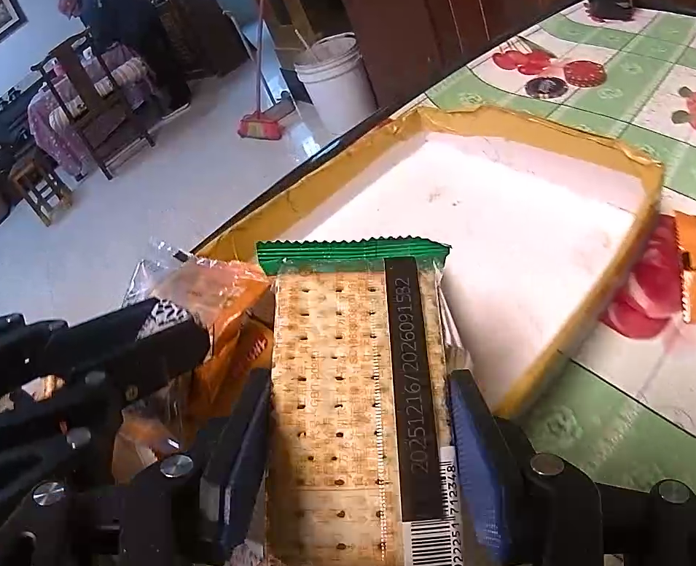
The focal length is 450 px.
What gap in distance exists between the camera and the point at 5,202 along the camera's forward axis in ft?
10.675

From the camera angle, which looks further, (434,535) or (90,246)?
(90,246)

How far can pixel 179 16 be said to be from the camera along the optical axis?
297.9 centimetres

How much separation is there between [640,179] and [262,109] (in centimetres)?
245.7

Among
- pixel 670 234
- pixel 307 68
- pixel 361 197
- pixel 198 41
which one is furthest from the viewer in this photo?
pixel 198 41

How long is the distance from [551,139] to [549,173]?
0.073 feet

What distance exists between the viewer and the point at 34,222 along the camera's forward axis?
280.1cm

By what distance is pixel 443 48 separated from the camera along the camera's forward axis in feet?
4.331

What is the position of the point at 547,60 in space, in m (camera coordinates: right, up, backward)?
(0.189, 0.210, -0.357)

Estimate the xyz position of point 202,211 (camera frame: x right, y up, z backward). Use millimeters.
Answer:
(-647, 315, -1911)

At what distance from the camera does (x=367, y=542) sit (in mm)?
88

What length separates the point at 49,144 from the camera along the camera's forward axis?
2602 mm

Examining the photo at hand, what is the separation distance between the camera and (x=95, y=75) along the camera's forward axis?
2388 mm

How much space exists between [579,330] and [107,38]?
11.087 ft

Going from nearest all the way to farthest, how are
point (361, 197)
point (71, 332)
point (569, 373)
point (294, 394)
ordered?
point (294, 394) < point (71, 332) < point (569, 373) < point (361, 197)

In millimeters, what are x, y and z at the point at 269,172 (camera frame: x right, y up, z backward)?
(-349, 486, -1923)

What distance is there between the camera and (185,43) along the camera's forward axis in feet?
10.495

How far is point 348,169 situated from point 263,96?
2.407m

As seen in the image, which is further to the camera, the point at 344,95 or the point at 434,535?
the point at 344,95

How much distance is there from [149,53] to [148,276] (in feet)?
11.090

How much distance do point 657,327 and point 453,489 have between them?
0.469ft

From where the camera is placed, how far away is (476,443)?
0.274ft
